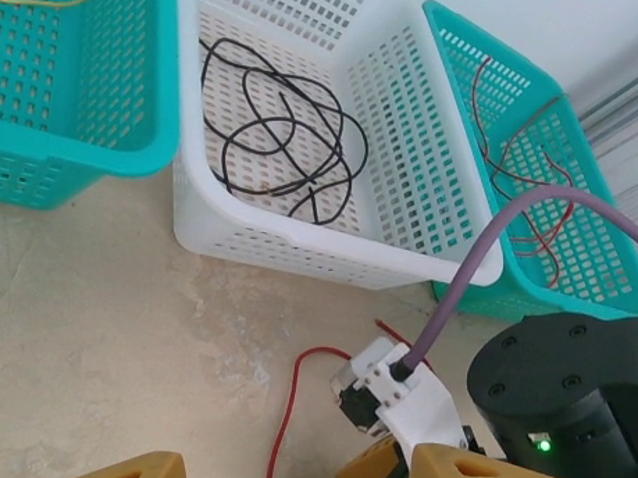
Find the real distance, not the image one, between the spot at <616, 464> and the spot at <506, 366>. 49 mm
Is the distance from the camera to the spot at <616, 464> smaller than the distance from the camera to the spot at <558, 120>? yes
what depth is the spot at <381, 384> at 254 mm
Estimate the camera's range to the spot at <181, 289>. 360 mm
